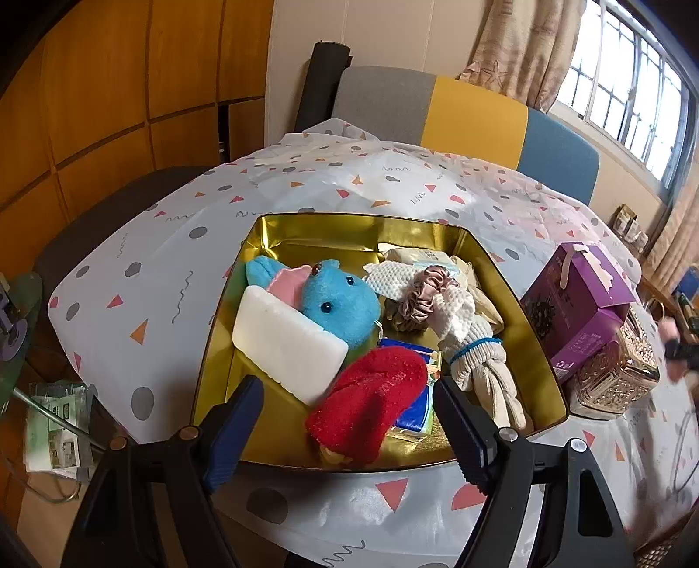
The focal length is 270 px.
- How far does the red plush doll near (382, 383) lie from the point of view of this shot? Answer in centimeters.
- Somewhere near 16.5 centimeters.
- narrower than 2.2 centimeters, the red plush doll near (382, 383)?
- No
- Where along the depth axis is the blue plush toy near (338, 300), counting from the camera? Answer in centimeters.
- It's roughly 20.0 centimeters from the lens.
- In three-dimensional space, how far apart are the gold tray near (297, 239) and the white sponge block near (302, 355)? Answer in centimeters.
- They're about 20.0 centimeters apart.
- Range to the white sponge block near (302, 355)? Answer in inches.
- Estimated at 7.3 inches.
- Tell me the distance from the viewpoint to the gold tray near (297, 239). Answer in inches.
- The gold tray near (297, 239) sits about 13.4 inches away.
